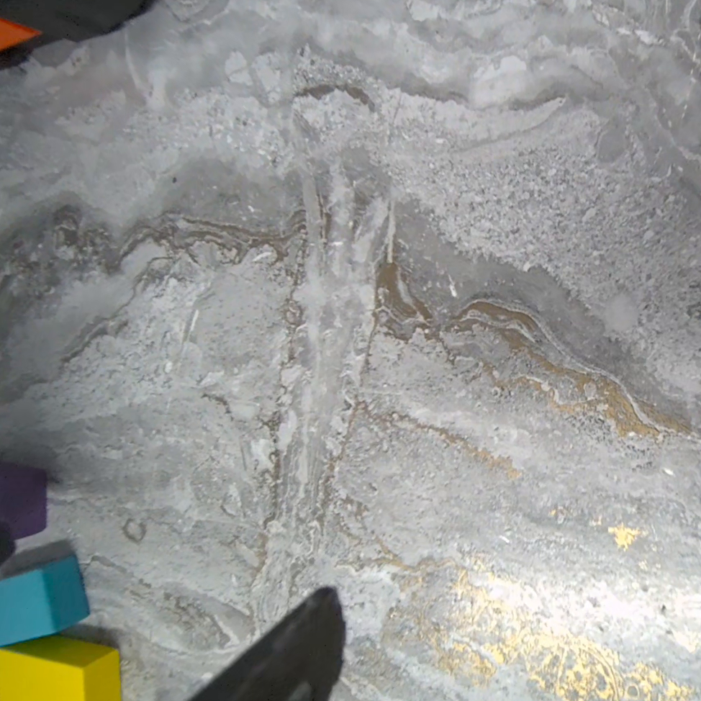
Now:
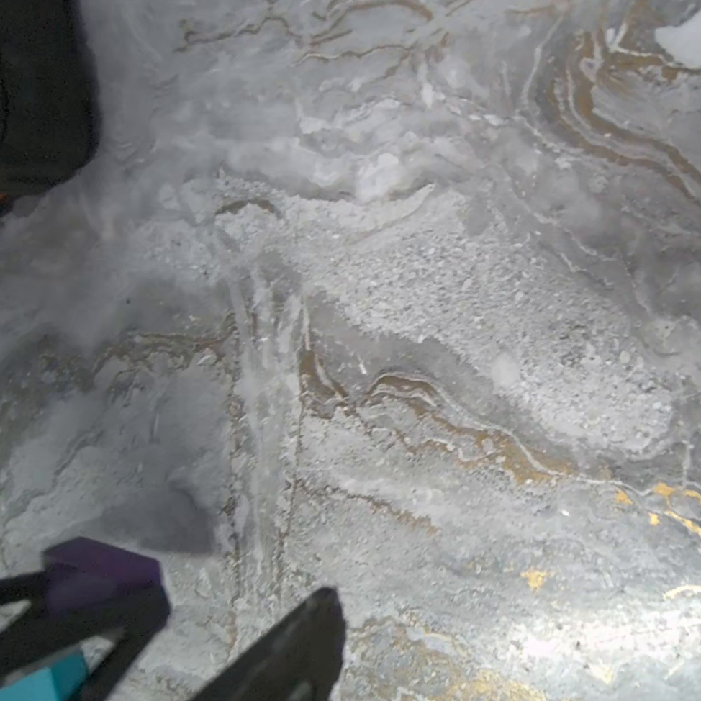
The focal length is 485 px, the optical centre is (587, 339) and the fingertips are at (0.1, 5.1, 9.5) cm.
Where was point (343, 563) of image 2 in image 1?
[403, 496]
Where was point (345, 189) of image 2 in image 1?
[456, 90]
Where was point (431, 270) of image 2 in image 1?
[549, 193]
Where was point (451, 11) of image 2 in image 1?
out of view
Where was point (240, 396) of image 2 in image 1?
[300, 303]
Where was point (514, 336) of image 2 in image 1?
[637, 277]
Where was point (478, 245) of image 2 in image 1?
[608, 173]
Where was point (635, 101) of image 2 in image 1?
out of view
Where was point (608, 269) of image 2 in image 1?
out of view
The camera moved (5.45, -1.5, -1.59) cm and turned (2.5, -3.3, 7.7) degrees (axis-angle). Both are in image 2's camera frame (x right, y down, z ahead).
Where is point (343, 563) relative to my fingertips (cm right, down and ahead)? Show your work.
In image 1: (403, 496)
Lens distortion: small
With the camera's turn undone = (403, 496) rotated by (-2.5, 3.3, -7.7) degrees = (455, 538)
Disparity in x = 455 - 343 = 112 px
Pixels from centre = 455 - 587 = -132 px
Depth = (focal length * move right - pixels from centre * move ahead) / disparity = (485 * 5.45 - (-132) * (-1.59)) / 112 = (2643.25 - 209.88) / 112 = 2433.37 / 112 = 21.7 cm
Right of the camera: about -10.9 cm
Down from the camera: about 9.4 cm
From the fingertips = (right, down, depth) - fingertips = (-10.9, 9.4, 21.7) - (0.1, 5.1, 9.5) = (-11.0, 4.3, 12.2) cm
Between the fingers? no
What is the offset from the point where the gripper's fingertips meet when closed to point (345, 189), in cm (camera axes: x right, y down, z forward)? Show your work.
In image 1: (456, 90)
Lens distortion: small
With the camera's turn undone = (456, 90) rotated by (-2.5, 3.3, -7.7) degrees = (458, 137)
Disparity in x = 458 - 345 = 113 px
Pixels from centre = 458 - 587 = -129 px
Depth = (focal length * move right - pixels from centre * move ahead) / disparity = (485 * 5.45 - (-129) * (-1.59)) / 113 = (2643.25 - 205.11) / 113 = 2438.14 / 113 = 21.6 cm
Right of the camera: about -10.8 cm
Down from the camera: about -6.2 cm
From the fingertips = (right, down, depth) - fingertips = (-10.8, -6.2, 21.6) - (0.1, 5.1, 9.5) = (-10.9, -11.3, 12.1) cm
Between the fingers? no
